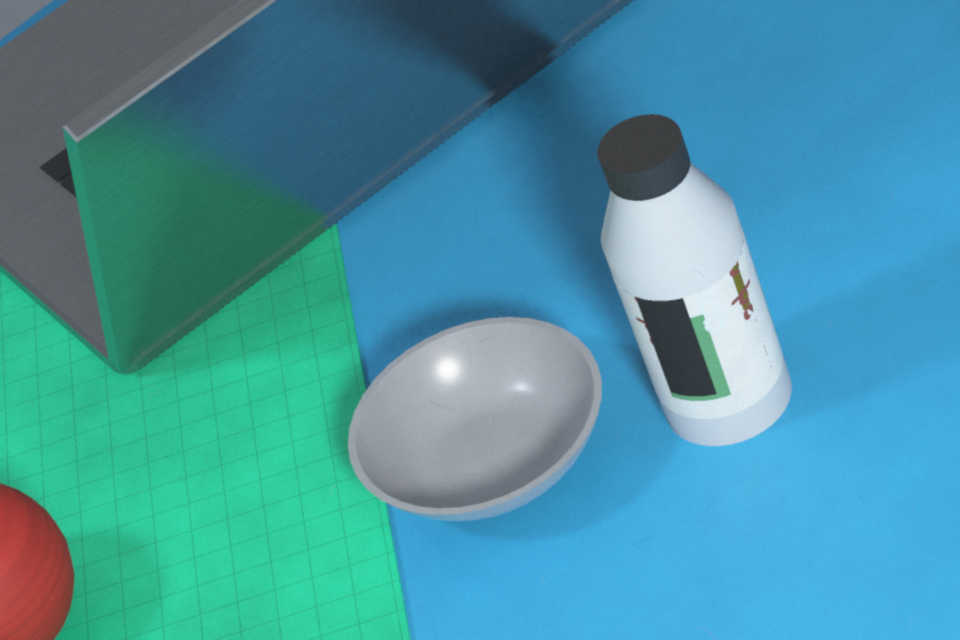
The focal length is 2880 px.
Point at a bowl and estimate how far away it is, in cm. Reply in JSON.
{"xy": [476, 419], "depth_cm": 110.6}
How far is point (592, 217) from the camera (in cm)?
117.5
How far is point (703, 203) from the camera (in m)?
1.002
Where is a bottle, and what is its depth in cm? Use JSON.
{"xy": [689, 287], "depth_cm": 100.8}
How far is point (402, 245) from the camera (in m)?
1.198
